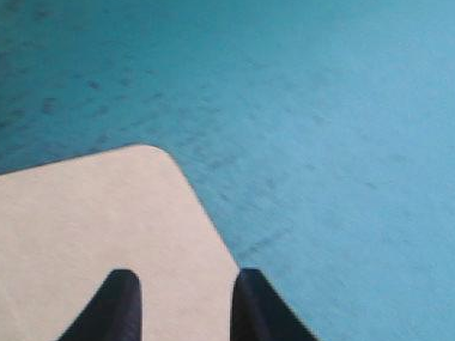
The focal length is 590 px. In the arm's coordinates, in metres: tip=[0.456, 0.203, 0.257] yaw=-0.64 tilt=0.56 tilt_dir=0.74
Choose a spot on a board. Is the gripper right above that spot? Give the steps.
Board: pixel (95, 207)
Spot straight below the gripper: (134, 286)
Offset right in the image: about -0.021 m
Offset up in the image: about 0.038 m
Image right, in the arm's axes = (cos(yaw), sin(yaw)) = (cos(-0.64), sin(-0.64)) = (0.802, -0.597)
Image up, in the arm's axes = (-sin(yaw), cos(yaw)) = (0.597, 0.802)
Move = offset right * image right + offset up * image up = -0.021 * (0.802, -0.597) + 0.038 * (0.597, 0.802) = (0.006, 0.043) m
Goal = tip + move = (0.456, 0.203) + (0.006, 0.043) = (0.462, 0.246) m
Distance to move = sqrt(0.006^2 + 0.043^2) = 0.043 m
Lined up (within 0.02 m)? 0.043 >= 0.02, so no
